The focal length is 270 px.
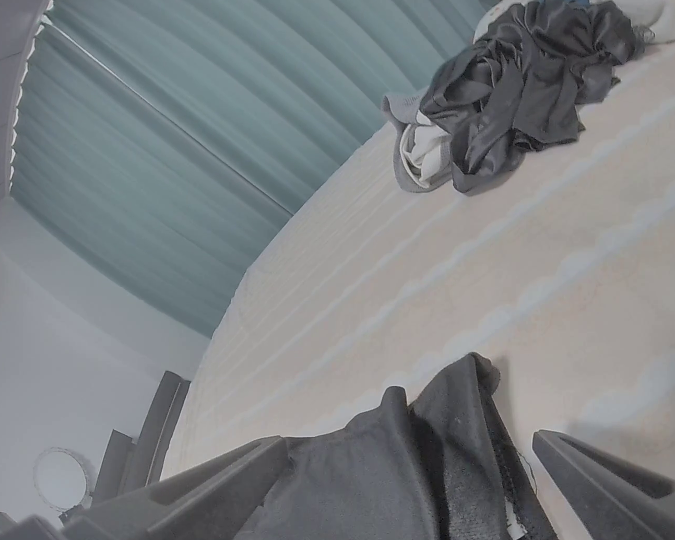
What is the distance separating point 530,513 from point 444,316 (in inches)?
5.21

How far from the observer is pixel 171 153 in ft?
4.999

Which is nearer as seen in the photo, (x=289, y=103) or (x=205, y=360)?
(x=205, y=360)

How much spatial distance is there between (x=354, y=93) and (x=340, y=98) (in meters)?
0.074

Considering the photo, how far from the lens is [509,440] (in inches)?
3.66

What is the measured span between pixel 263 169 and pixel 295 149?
22.1 centimetres

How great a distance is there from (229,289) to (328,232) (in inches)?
68.11

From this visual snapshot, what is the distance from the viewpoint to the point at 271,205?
1.660 meters

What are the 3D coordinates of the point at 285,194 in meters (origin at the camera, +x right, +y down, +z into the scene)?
(-0.311, -0.445, 1.616)

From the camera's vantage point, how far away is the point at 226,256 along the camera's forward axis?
6.271 ft

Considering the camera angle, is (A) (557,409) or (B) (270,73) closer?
(A) (557,409)

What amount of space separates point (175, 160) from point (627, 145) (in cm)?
194.7

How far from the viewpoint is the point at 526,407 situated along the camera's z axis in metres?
0.097

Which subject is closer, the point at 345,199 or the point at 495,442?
the point at 495,442

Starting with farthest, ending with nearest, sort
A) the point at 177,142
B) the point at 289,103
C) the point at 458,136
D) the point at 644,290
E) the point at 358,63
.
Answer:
the point at 177,142
the point at 289,103
the point at 358,63
the point at 458,136
the point at 644,290

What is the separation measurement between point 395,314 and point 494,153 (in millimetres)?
172

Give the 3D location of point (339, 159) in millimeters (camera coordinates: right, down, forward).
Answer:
(-7, -603, 1467)

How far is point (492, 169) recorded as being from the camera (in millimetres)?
211

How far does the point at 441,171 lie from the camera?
0.961 feet

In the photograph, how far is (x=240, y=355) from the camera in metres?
0.602

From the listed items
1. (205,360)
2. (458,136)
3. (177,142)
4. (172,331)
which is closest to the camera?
(458,136)

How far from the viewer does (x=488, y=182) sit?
0.232m

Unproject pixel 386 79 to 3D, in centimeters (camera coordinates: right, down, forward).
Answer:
(19.7, -95.9, 121.1)
